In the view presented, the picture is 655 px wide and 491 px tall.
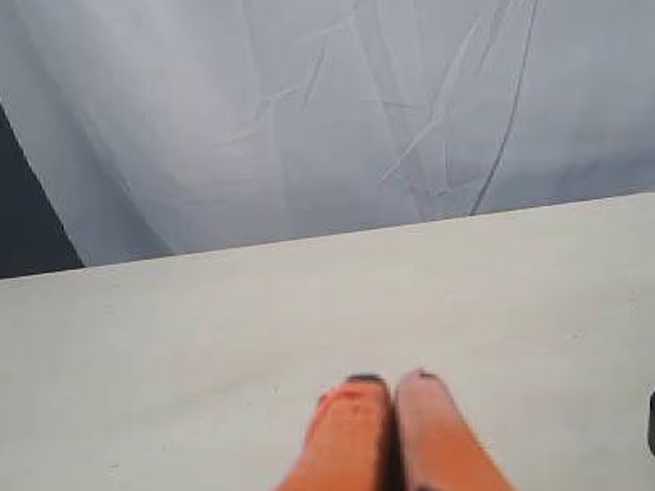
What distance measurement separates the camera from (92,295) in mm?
650

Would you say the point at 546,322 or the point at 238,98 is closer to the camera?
the point at 546,322

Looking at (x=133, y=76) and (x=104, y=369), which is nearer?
(x=104, y=369)

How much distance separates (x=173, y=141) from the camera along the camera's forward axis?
28.73 inches

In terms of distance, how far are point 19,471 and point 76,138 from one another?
1.098 feet

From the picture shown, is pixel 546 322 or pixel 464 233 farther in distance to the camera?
pixel 464 233

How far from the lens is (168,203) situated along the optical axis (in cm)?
76.5

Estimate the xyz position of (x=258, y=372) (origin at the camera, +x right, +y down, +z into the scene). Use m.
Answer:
(-0.043, 0.081, 0.535)

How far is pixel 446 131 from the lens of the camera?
29.01 inches

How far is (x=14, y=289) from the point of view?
0.677 m

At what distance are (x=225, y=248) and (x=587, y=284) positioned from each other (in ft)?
1.048

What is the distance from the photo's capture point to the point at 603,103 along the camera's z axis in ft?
2.396

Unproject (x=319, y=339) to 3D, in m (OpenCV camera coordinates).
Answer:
(-0.005, 0.063, 0.560)

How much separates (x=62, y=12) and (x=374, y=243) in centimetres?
30.8

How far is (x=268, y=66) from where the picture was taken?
696mm

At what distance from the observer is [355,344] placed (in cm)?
54.9

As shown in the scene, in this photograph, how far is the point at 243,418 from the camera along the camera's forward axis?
0.499 meters

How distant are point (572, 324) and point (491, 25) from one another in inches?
11.11

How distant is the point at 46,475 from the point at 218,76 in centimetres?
35.5

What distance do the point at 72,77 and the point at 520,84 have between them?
1.250 ft

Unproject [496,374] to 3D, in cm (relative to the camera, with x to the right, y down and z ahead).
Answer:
(10.3, 7.9, 50.2)
